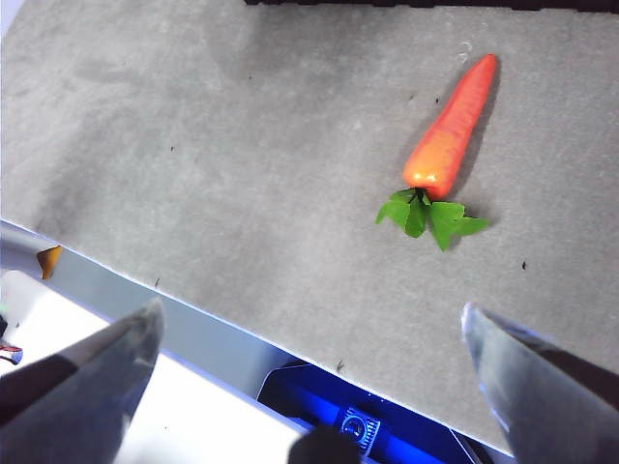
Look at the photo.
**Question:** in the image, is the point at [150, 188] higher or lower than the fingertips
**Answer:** In the image, the point at [150, 188] appears higher than the fingertips.

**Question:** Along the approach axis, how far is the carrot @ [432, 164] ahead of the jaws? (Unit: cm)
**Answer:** Still 22.2 cm.

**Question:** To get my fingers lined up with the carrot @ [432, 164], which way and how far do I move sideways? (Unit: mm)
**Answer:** I'd say 91 mm right.

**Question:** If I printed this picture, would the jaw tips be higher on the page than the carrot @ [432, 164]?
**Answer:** No.

